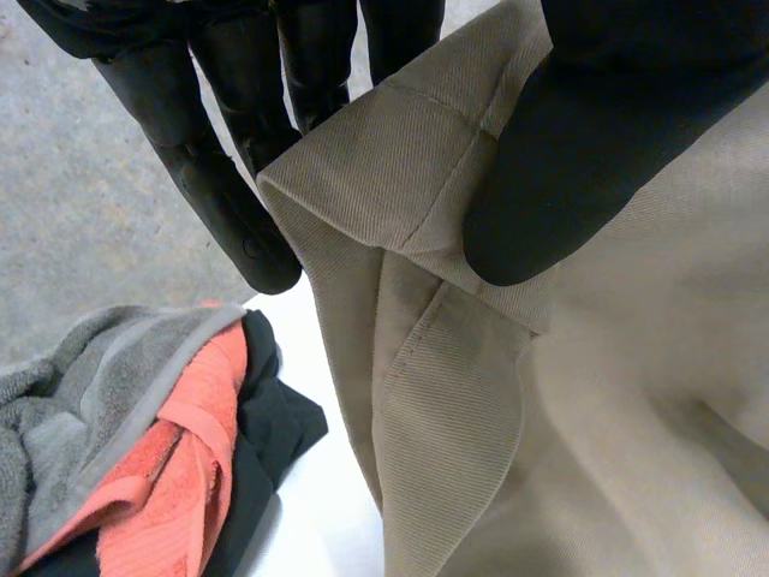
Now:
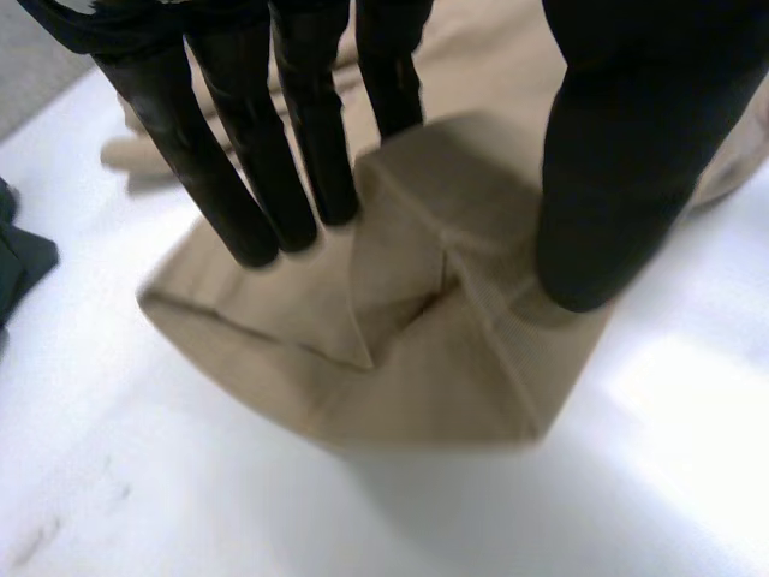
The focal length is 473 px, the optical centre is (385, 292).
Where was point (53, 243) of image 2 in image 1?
[321, 408]
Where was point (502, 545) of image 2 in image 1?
out of view
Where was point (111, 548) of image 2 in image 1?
out of view
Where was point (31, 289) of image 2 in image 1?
[303, 455]
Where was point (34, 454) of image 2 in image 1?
out of view
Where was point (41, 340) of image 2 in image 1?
[317, 519]
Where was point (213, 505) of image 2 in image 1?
out of view
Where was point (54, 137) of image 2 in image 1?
[307, 297]
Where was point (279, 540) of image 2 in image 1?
out of view
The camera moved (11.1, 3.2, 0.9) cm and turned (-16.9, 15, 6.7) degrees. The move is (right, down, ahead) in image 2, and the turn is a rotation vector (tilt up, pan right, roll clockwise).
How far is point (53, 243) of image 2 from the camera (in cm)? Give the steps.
Same point in image 1: (321, 408)
Lens distortion: small
With the camera's turn undone = (321, 408) rotated by (16.9, -15, -6.7) degrees = (197, 283)
Shift in x = 197 - 53 = 144 px
Pixels from centre = 197 - 385 = -188 px
Depth = (focal length * move right - pixels from centre * move ahead) / shift = (473 * 11.1 - (-188) * 0.9) / 144 = (5250.3 - (-169.2)) / 144 = 5419.5 / 144 = 37.6 cm
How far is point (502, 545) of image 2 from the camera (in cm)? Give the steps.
Same point in image 1: out of view, so can't triangulate
Depth by eye: about 15.9 cm
